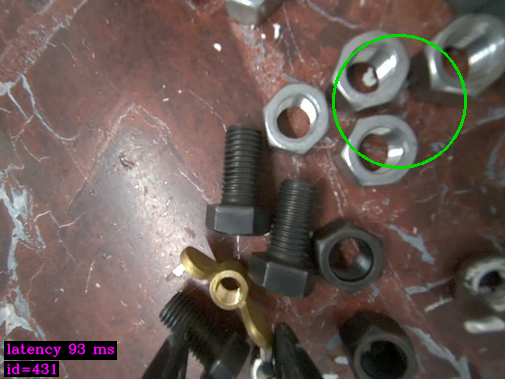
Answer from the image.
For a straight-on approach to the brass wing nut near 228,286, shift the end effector 0.001 m right and 0.006 m up.
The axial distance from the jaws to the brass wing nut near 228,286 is 0.018 m.
